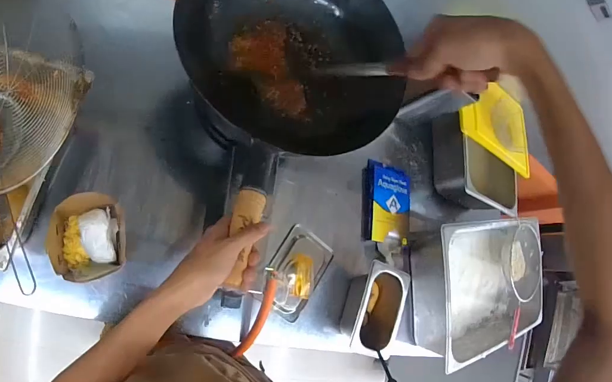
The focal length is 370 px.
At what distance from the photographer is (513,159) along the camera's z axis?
0.933 m

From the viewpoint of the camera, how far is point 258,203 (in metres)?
0.469

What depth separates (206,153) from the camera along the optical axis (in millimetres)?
690

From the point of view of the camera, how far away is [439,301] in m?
0.771

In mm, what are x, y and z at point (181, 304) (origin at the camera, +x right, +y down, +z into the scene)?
(-141, 129, 384)

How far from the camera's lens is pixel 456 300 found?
0.913 m

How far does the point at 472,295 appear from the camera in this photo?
94.9 centimetres

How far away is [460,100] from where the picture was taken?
0.828 metres

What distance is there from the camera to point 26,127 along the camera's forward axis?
424 millimetres

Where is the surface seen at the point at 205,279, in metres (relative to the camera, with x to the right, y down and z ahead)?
(-0.115, 0.101, 0.399)

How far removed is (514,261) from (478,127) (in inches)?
16.25

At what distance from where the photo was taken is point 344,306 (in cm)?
75.1

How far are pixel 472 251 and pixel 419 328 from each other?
312 mm

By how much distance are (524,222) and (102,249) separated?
1.142 meters

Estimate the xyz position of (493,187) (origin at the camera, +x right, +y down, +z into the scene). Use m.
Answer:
(0.593, -0.038, 1.040)

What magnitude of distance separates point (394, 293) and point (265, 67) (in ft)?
1.645

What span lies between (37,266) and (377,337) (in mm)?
684
